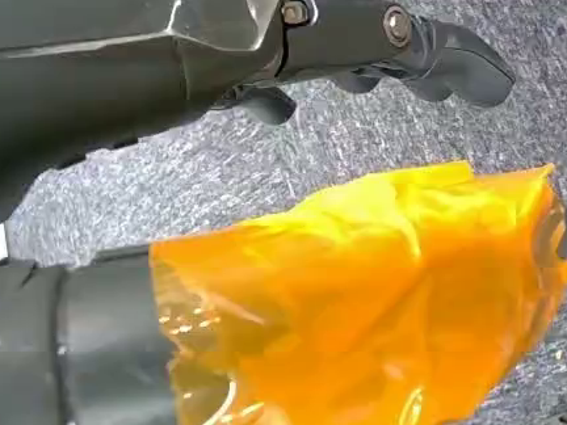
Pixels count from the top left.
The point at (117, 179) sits 111.5 cm from the camera.
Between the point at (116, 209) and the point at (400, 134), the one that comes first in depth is the point at (400, 134).
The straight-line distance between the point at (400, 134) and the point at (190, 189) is 40.0 cm.
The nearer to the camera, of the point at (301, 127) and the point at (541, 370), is the point at (541, 370).
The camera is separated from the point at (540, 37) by 62.0 cm.
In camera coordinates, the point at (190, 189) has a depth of 97.8 cm.
